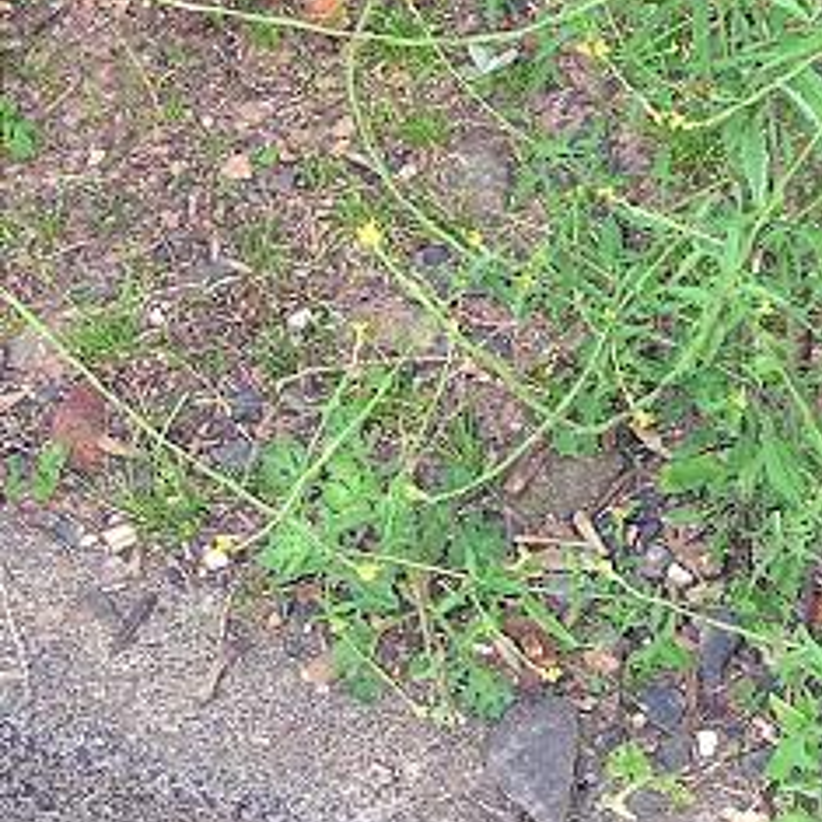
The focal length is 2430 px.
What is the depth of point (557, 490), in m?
2.854
